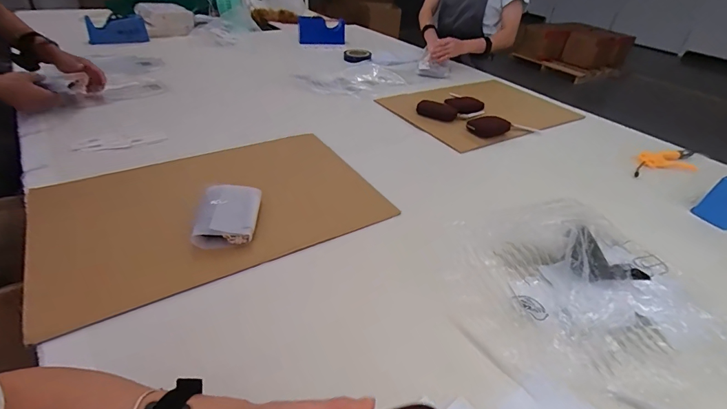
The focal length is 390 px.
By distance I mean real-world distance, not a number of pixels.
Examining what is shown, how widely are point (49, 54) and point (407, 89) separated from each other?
0.960 m

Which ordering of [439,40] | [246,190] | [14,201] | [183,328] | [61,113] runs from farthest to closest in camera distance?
[439,40]
[61,113]
[14,201]
[246,190]
[183,328]

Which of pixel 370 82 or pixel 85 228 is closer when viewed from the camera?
pixel 85 228

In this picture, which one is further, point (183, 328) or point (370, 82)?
point (370, 82)

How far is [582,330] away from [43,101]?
1.161 meters

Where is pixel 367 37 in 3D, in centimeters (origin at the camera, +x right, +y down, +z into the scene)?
(1.7, -74.0, 171.5)

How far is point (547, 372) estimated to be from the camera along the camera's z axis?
0.475 m

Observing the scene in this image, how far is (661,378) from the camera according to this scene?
483 millimetres

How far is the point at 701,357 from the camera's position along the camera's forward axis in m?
0.524

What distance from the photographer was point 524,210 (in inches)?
28.83

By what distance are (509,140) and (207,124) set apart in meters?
0.882

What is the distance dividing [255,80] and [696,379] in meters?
1.415

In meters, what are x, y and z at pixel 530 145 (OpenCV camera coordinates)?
(0.427, -0.151, 0.991)

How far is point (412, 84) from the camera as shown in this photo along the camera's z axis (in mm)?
1308

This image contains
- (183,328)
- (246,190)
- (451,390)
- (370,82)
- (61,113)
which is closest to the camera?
(451,390)

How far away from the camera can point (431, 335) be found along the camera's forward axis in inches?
20.62

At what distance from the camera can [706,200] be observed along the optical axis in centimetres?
78.2

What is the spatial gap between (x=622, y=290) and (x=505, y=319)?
0.667 ft

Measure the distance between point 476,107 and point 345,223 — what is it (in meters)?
0.658

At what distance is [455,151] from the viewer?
95.9 centimetres

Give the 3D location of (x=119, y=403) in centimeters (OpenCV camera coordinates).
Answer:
(-20.5, 16.7, 32.6)

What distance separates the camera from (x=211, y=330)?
54.0cm
